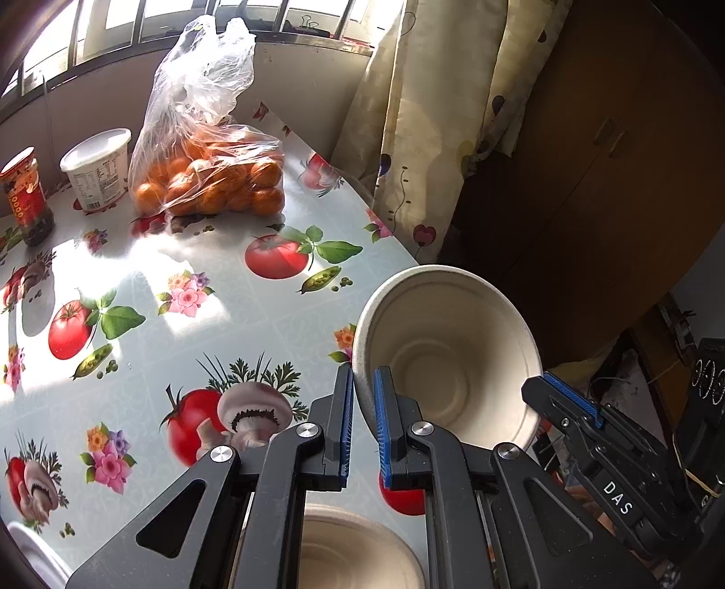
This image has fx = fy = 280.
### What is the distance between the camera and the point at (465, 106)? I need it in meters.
about 0.337 m

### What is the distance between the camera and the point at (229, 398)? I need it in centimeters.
about 18.8 cm

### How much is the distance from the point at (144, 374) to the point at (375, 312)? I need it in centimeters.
about 19.4 cm

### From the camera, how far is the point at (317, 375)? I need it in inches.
about 8.7 in

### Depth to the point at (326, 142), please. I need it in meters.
about 0.599 m

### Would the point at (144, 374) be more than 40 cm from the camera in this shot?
nope

